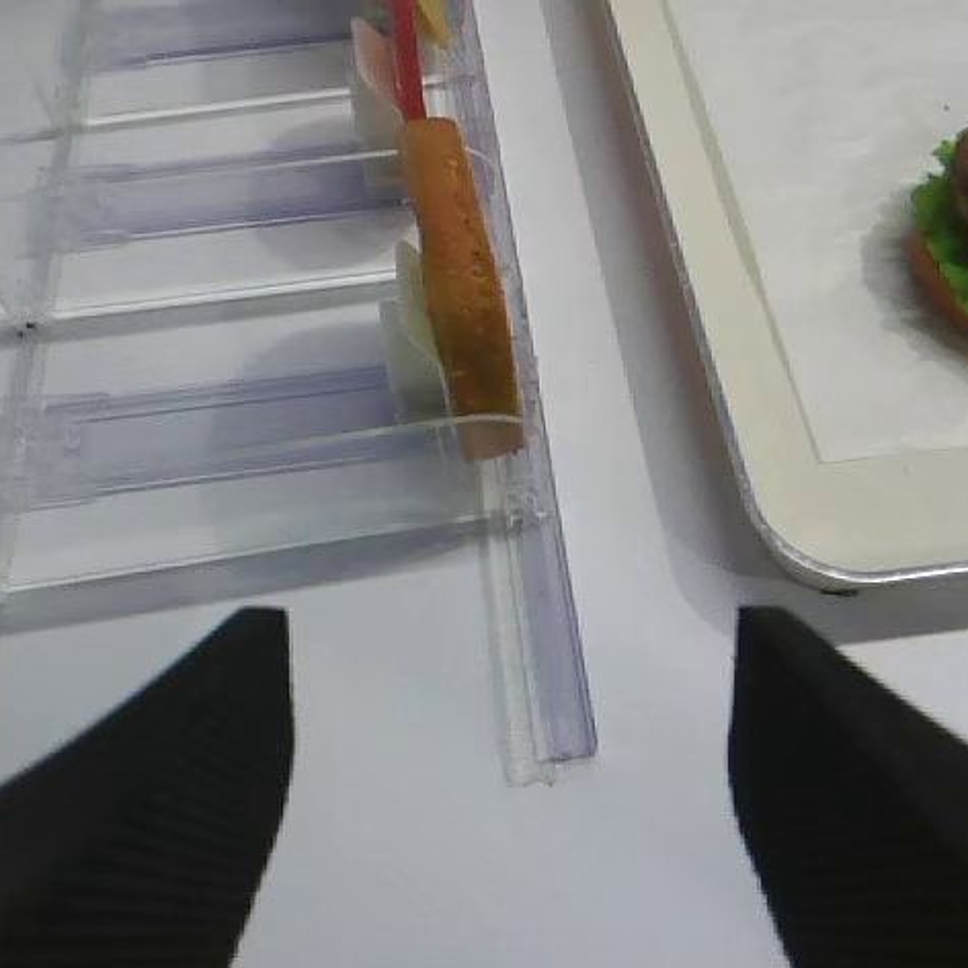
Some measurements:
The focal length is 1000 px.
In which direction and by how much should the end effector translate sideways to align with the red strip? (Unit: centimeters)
left 3.4
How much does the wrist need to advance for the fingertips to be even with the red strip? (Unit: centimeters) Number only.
27.4
